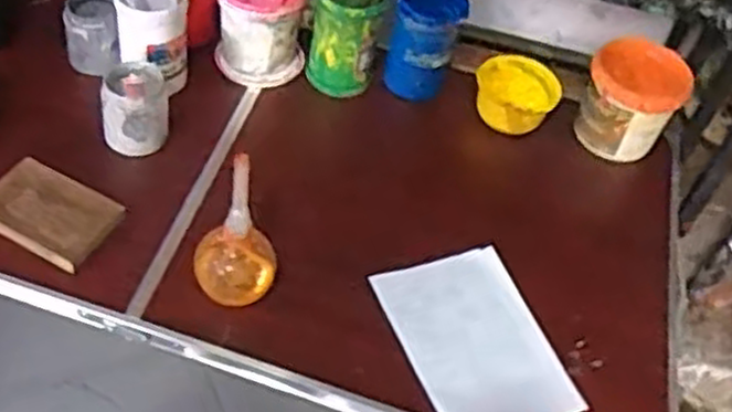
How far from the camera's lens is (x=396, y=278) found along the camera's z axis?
1.033 m

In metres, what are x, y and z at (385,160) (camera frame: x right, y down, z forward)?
(0.027, -0.064, 1.231)

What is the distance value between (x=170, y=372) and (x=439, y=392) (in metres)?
0.816

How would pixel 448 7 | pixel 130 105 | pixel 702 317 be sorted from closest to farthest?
pixel 130 105
pixel 448 7
pixel 702 317

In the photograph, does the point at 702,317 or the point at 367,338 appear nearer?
the point at 367,338

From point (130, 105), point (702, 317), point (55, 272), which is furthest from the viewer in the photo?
point (702, 317)

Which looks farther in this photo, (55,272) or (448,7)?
(448,7)

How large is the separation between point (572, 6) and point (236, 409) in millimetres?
1292

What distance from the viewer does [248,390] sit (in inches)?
62.54

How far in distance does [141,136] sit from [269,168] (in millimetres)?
196

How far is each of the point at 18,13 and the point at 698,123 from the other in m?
1.344

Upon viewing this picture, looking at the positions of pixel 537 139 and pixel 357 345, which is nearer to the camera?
pixel 357 345

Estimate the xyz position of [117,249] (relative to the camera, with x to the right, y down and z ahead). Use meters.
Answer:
(-0.288, 0.051, 0.983)

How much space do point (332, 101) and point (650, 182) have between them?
448 millimetres

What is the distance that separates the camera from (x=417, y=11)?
1.164 metres

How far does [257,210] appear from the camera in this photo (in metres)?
1.148

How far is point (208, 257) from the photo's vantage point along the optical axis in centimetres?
95.0

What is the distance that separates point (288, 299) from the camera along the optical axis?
108.0cm

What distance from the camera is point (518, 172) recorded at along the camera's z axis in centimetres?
121.2

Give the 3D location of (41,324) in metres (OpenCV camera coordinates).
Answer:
(-0.611, 0.224, 1.587)

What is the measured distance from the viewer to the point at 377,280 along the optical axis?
3.366ft

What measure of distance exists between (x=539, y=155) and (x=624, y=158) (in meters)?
0.111

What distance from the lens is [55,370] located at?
1580 millimetres
